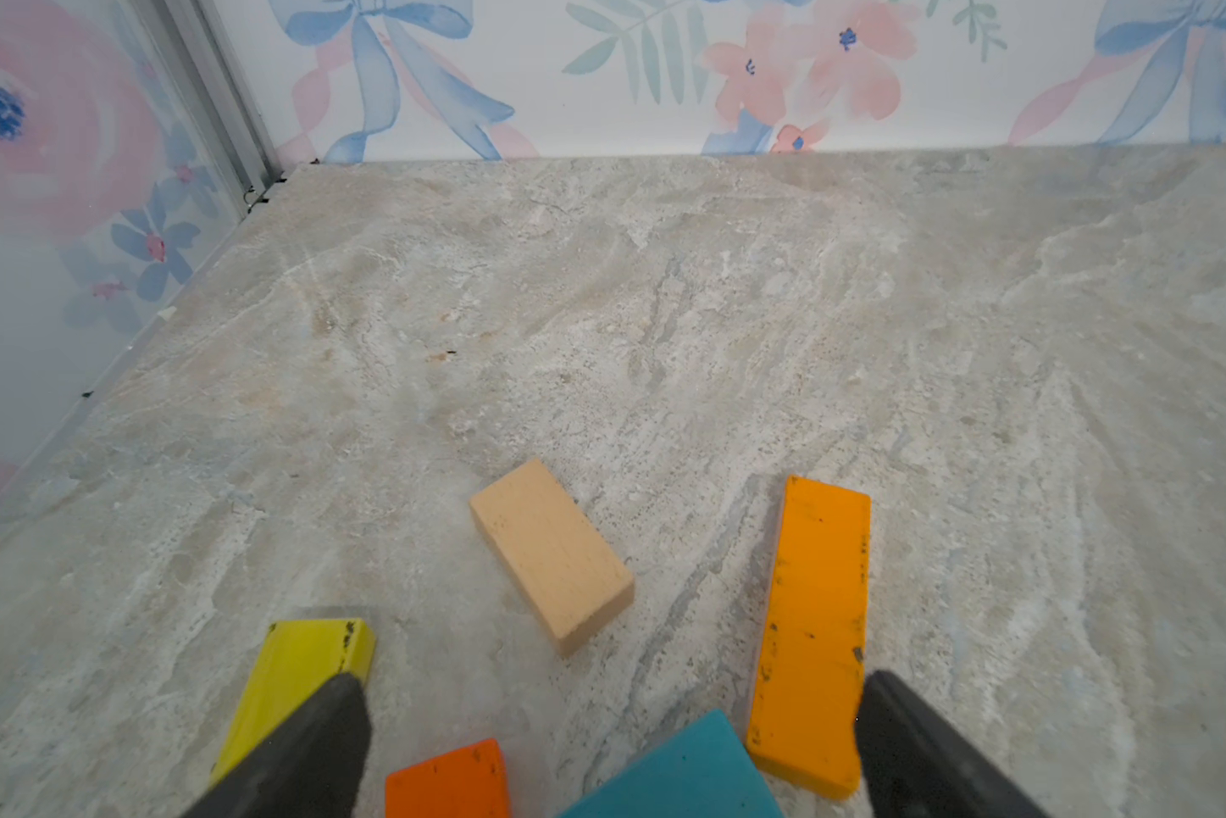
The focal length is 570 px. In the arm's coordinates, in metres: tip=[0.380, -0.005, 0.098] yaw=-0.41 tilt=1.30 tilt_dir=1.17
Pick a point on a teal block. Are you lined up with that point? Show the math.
Teal block: pixel (655, 810)
Spot straight below the gripper: (632, 801)
Offset right in the picture ≈ 0.005 m
Offset up in the picture ≈ -0.002 m
Picture right, in the arm's axes = (cos(yaw), sin(yaw)) = (cos(-0.41), sin(-0.41)) = (0.917, -0.399)
Picture up, in the arm's axes = (-sin(yaw), cos(yaw)) = (0.399, 0.917)
Move = offset right × picture right + offset up × picture up = 0.005 × (0.917, -0.399) + (-0.002) × (0.399, 0.917) = (0.004, -0.004) m
Goal = tip + move = (0.380, -0.005) + (0.004, -0.004) = (0.384, -0.009) m
Distance to move = √(0.004² + (-0.004)²) = 0.006 m
Lined up (within 0.02 m)? 0.006 < 0.02, so yes
